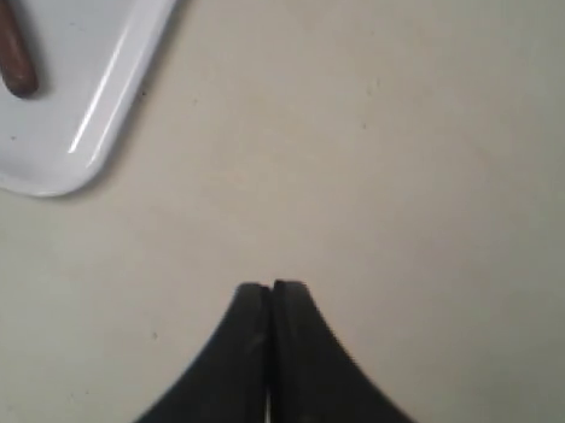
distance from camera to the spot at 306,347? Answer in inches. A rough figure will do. 4
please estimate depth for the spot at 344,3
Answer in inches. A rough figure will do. 14
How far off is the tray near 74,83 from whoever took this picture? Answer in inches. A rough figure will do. 12
